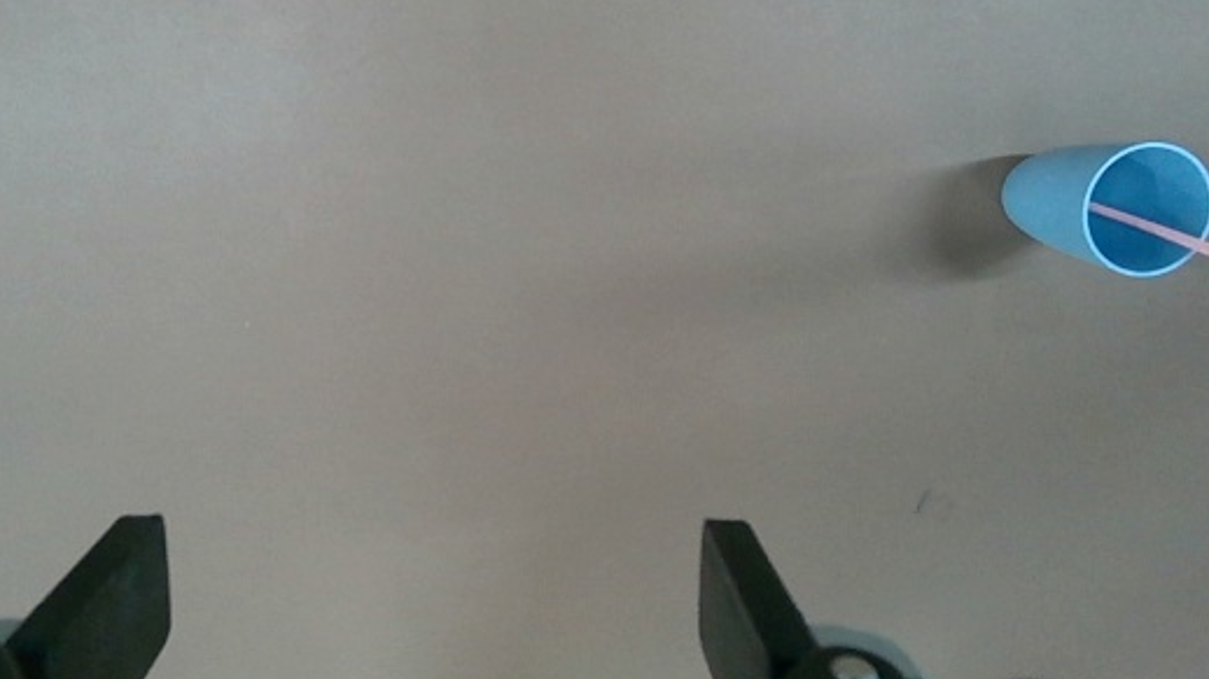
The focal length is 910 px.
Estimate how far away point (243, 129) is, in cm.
60.4
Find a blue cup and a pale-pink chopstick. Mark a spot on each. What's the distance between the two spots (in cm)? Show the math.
Blue cup: at (1161, 185), depth ≈ 53.4 cm
Pale-pink chopstick: at (1191, 243), depth ≈ 49.6 cm
Gap in the image plane ≈ 3.6 cm
Depth gap = 53.4 − 49.6 = 3.8 cm
Straight-line distance = √(gap in the image plane² + depth gap²) = √(3.6² + 3.8²) = 5.2 cm
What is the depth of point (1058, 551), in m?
0.657
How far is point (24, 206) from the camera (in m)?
0.608
